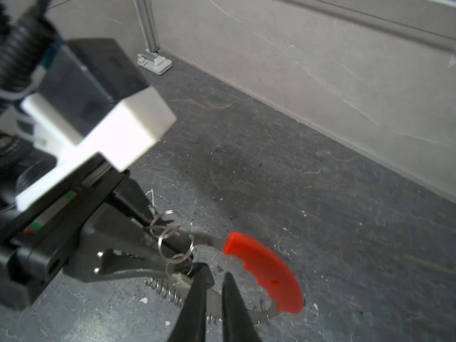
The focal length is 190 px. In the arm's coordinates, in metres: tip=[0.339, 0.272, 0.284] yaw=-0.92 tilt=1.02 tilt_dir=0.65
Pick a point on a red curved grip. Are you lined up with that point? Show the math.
Red curved grip: at (265, 265)
Where the gripper would land if lowered straight down: (215, 294)
Gap right in the picture ≈ 0.035 m
Gap up in the picture ≈ 0.013 m
Picture right, in the arm's axes = (cos(yaw), sin(yaw)) = (cos(-0.92), sin(-0.92)) = (0.606, -0.796)
Picture up, in the arm's axes = (-sin(yaw), cos(yaw)) = (0.796, 0.606)
Move = gap right · picture right + gap up · picture up = 0.035 · (0.606, -0.796) + 0.013 · (0.796, 0.606) = (0.032, -0.020) m
New position = tip + move = (0.339, 0.272) + (0.032, -0.020) = (0.371, 0.252) m
Length of the move = √(0.032² + (-0.020)²) = 0.038 m
Lined up (within 0.02 m)? 0.038 ≥ 0.02, so no
